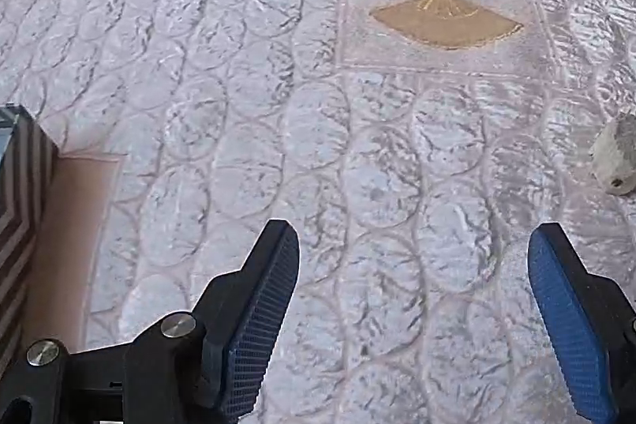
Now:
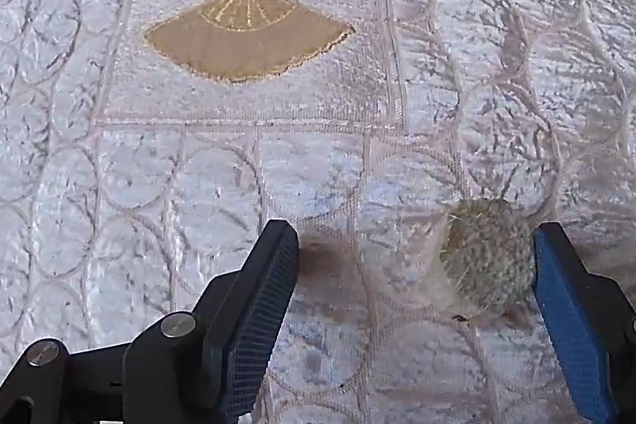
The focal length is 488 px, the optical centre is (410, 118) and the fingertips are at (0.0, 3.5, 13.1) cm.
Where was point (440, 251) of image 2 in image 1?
[612, 137]
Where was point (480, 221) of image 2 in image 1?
[630, 125]
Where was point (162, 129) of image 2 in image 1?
[400, 73]
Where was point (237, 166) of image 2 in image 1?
[461, 98]
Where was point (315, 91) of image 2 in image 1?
[506, 57]
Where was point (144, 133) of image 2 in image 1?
[385, 74]
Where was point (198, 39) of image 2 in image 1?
[415, 20]
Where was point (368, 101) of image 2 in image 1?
[539, 67]
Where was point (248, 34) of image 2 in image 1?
[452, 20]
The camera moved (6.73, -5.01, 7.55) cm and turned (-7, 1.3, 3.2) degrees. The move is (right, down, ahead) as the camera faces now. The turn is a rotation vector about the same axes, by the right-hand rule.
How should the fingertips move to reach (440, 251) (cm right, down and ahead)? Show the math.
Match in image 1: (612, 137)
Lens distortion: small
Without the rotation = (612, 137) rotated by (7, -1.3, -3.2) degrees = (599, 66)
Shift in y = 66 − 251 = -185 px
Pixels from centre = 66 − 118 = -52 px
Depth = (focal length × move down − pixels from centre × move ahead) / shift = (488 × (-5.01) − (-52) × 7.55) / (-185) = (-2444.88 − (-392.6)) / (-185) = -2052.28 / (-185) = 11.1 cm
Right of the camera = (x − centre x) × depth / focal length = (440 − 410) × 11.1 / 488 = 0.7 cm
Down from the camera = (y − centre y) × depth / focal length = (251 − 118) × 11.1 / 488 = 3.0 cm
From the fingertips = (right, down, depth) − fingertips = (0.7, 3.0, 11.1) − (0.0, 3.5, 13.1) = (0.7, -0.5, -2.0) cm
Would closing now pinch that exact spot? yes
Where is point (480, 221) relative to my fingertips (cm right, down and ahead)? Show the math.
Match in image 1: (630, 125)
Lens distortion: large, but it mostly cancels out here
Without the rotation = (630, 125) rotated by (7, -1.3, -3.2) degrees = (617, 53)
Shift in y = 53 − 221 = -168 px
Pixels from centre = 53 − 118 = -65 px
Depth = (focal length × move down − pixels from centre × move ahead) / shift = (488 × (-5.01) − (-65) × 7.55) / (-168) = (-2444.88 − (-490.75)) / (-168) = -1954.13 / (-168) = 11.6 cm
Right of the camera = (x − centre x) × depth / focal length = (480 − 410) × 11.6 / 488 = 1.7 cm
Down from the camera = (y − centre y) × depth / focal length = (221 − 118) × 11.6 / 488 = 2.4 cm
From the fingertips = (right, down, depth) − fingertips = (1.7, 2.4, 11.6) − (0.0, 3.5, 13.1) = (1.7, -1.1, -1.5) cm
Would closing now pinch that exact spot? maybe
